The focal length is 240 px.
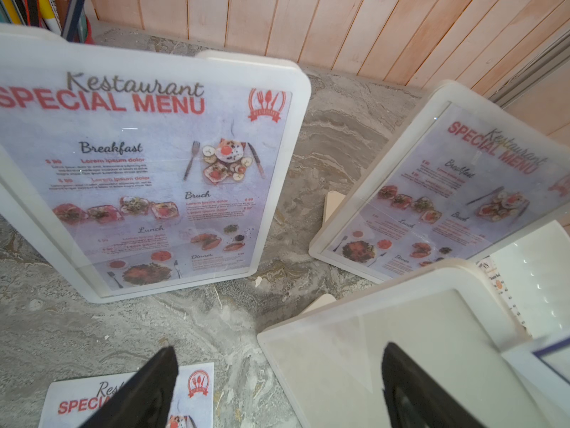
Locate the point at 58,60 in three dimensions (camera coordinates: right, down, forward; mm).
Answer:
(-86, -55, 90)

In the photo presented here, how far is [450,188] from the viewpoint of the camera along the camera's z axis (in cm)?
21.8

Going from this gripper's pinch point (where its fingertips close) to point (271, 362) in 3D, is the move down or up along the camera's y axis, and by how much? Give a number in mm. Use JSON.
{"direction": "down", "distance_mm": 95}

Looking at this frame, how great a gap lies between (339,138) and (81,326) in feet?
1.350

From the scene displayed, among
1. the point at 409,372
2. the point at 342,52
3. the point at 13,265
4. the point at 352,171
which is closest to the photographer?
the point at 409,372

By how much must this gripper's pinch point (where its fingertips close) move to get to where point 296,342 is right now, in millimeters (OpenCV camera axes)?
(13, 53, 114)

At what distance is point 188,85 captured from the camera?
0.111m

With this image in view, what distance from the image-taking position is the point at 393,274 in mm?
312

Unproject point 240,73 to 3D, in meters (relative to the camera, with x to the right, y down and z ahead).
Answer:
(-0.021, -0.062, 0.114)

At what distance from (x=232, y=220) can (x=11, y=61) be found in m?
0.134

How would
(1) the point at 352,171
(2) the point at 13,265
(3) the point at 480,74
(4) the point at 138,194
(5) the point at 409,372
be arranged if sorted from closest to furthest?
(5) the point at 409,372 → (4) the point at 138,194 → (2) the point at 13,265 → (1) the point at 352,171 → (3) the point at 480,74

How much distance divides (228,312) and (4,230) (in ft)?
0.770

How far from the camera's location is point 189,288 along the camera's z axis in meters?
0.260

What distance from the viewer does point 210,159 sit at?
0.471ft

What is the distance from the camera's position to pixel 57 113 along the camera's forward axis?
10.2 centimetres

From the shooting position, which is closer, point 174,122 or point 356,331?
point 174,122

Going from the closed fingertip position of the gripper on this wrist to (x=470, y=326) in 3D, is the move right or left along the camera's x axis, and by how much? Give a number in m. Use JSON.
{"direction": "right", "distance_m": 0.086}

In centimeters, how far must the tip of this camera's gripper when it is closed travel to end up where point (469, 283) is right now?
8.6

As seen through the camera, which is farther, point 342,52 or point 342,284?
point 342,52

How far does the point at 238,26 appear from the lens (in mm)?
411

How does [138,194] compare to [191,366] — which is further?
[191,366]

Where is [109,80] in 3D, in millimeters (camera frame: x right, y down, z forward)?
(-74, -52, 100)

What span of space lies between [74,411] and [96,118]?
0.784 feet

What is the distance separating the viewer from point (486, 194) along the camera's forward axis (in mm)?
216

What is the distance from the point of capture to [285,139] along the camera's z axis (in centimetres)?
14.9

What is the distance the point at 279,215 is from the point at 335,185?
0.356 feet

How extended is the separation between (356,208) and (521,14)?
1.811 feet
